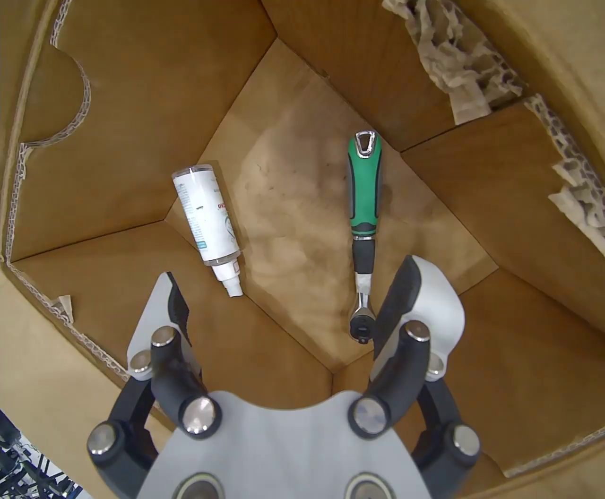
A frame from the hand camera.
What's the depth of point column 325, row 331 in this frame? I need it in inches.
~10.8in.
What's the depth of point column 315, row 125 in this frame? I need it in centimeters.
~20.2cm.
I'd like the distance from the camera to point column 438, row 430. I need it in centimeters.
~7.0cm.
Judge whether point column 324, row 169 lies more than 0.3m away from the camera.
Nope.
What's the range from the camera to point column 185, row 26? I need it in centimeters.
~13.5cm.
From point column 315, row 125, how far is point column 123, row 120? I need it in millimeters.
~148mm.
